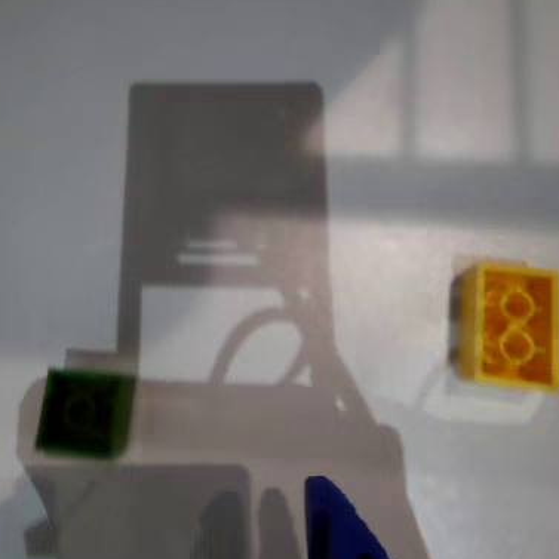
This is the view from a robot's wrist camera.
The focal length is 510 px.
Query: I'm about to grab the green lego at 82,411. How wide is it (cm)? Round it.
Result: 2cm
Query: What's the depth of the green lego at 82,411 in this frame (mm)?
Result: 115mm
